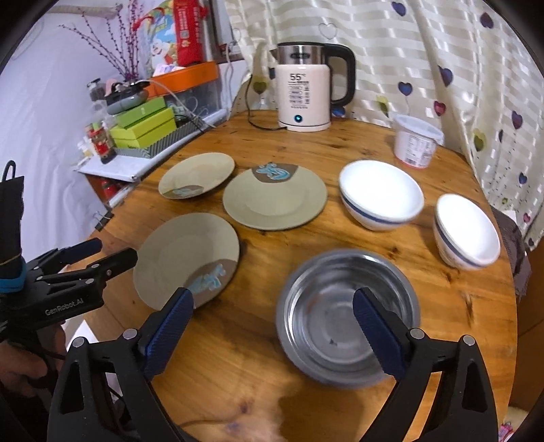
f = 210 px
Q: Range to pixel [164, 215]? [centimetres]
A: 32.2 centimetres
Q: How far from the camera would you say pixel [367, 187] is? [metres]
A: 0.258 metres
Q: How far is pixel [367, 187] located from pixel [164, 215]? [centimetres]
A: 31.9 centimetres
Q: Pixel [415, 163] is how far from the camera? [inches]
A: 13.7 inches
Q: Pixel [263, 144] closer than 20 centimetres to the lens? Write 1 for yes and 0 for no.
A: 0
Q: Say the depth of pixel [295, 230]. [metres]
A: 0.273 metres
